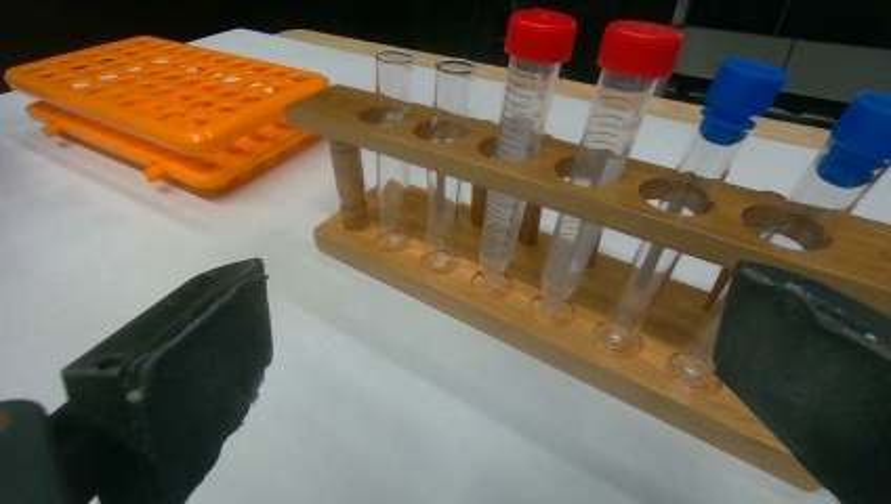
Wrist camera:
Q1. When you look at this photo, can you tell me which of the two, the orange rack @ [175, 103] or the wooden rack @ [713, 236], is positioned farther away from the camera that took it?
A1. the orange rack

Q2. The blue cap @ [747, 85]: how wide? No need to be exact.
A2. 14 mm

